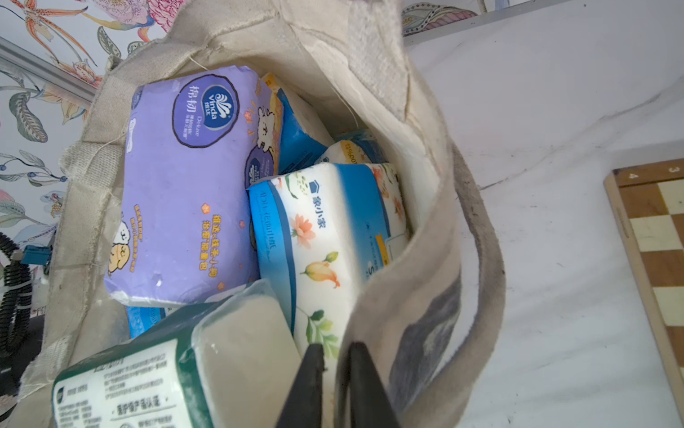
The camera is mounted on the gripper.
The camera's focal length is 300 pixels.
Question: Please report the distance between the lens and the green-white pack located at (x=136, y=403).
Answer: 124 mm

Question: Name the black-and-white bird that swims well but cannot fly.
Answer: The penguin

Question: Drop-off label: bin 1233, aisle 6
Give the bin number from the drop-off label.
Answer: Bin 1233

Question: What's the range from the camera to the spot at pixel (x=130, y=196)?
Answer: 183 mm

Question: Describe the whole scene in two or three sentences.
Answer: An open beige fabric bag holds several plastic-wrapped packs, including a purple one, a floral blue-and-white one and a green-and-white one. The bag rests on a white marble-patterned surface, with part of a brown-and-cream checkered board at the right edge. Dark gripper tips show at the bottom, and a floral pattern fills the upper left background.

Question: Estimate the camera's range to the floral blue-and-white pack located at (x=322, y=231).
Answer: 150 mm

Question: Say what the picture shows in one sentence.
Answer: The picture shows an open fabric bag filled with wrapped packs on a white marble-patterned surface.

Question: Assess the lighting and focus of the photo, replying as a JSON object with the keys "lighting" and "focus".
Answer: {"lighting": "bright and fairly even", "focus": "slightly soft"}

